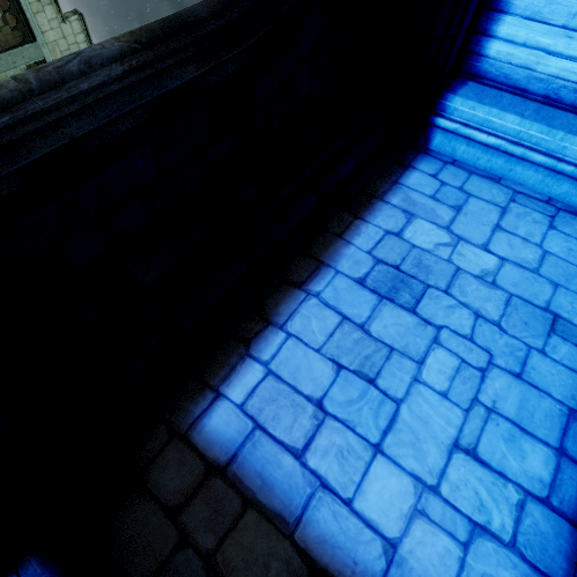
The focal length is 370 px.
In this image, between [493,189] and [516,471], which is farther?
[493,189]

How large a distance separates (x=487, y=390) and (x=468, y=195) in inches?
79.3

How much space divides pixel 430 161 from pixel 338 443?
312 centimetres

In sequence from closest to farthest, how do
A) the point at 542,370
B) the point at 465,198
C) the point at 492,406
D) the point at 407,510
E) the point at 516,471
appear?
the point at 407,510, the point at 516,471, the point at 492,406, the point at 542,370, the point at 465,198

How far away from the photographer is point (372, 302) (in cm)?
297

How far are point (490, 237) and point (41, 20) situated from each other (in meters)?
17.2

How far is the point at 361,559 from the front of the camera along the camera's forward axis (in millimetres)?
2101

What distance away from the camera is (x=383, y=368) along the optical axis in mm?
2675

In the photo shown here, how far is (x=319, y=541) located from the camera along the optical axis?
2132mm

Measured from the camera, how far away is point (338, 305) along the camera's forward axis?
2938 mm

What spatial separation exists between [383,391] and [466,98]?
3.14 metres

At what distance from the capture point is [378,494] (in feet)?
7.42

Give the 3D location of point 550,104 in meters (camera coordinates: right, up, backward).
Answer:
(2.75, 1.94, -3.86)

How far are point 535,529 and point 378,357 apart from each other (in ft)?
3.93

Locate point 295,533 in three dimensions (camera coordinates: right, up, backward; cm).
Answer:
(3, -132, -214)

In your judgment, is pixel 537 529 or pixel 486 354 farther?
pixel 486 354

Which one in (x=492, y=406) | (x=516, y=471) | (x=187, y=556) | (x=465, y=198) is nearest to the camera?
(x=187, y=556)

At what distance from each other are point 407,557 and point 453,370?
116 cm

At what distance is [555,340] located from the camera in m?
2.89

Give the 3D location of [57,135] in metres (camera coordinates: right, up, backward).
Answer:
(-1.02, 0.68, -1.53)

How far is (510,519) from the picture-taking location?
225 cm

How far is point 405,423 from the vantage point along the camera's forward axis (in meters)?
2.49

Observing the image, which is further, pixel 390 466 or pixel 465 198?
pixel 465 198
